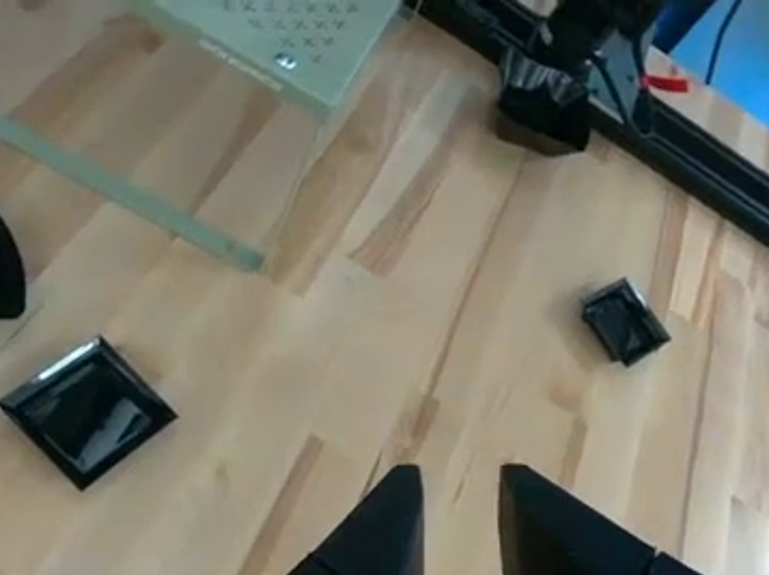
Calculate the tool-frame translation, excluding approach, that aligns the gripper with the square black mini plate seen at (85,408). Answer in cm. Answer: You'd move 17.9cm left and 8.4cm down.
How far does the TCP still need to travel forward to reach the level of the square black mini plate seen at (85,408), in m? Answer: About 0.237m, forward only.
